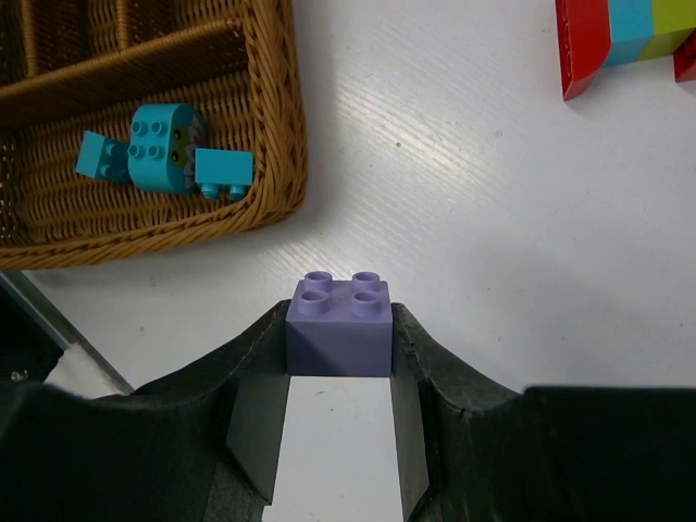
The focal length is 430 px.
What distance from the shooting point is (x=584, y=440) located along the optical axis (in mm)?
31

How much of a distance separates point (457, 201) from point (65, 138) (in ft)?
1.082

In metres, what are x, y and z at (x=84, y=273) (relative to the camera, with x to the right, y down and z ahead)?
(-0.234, 0.013, 0.363)

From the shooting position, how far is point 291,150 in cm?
28.1

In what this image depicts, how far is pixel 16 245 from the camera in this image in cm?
35.6

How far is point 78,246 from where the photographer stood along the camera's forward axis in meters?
0.290

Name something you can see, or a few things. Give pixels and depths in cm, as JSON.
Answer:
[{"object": "teal bricks", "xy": [161, 147], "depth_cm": 28.2}]

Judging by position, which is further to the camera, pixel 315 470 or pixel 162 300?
pixel 162 300

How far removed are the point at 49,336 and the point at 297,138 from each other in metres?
0.285

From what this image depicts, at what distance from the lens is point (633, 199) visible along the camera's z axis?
0.242 metres

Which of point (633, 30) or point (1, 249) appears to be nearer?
point (633, 30)

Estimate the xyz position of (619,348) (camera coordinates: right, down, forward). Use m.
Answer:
(0.153, 0.052, 0.245)

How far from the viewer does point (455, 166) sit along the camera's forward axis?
27.2 centimetres

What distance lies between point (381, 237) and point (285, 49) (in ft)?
0.464

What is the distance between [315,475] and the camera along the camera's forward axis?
0.302 metres

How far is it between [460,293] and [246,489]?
0.207 meters

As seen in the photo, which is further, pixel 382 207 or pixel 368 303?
pixel 382 207

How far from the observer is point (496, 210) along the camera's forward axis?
0.868 ft
